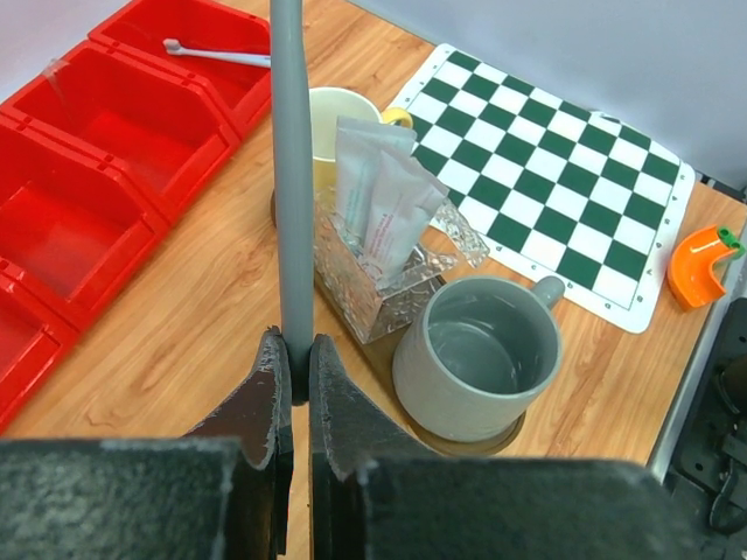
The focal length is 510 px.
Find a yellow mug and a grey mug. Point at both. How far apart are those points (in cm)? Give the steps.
Yellow mug: pixel (334, 102), depth ≈ 41.3 cm
Grey mug: pixel (479, 350), depth ≈ 40.1 cm
Offset across the image ≈ 23.2 cm
Depth offset = 41.3 − 40.1 = 1.2 cm
Straight-line distance = √(offset across the image² + depth offset²) = √(23.2² + 1.2²) = 23.2 cm
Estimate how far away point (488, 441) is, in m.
0.375
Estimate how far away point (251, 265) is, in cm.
47.3
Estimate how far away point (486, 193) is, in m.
0.530
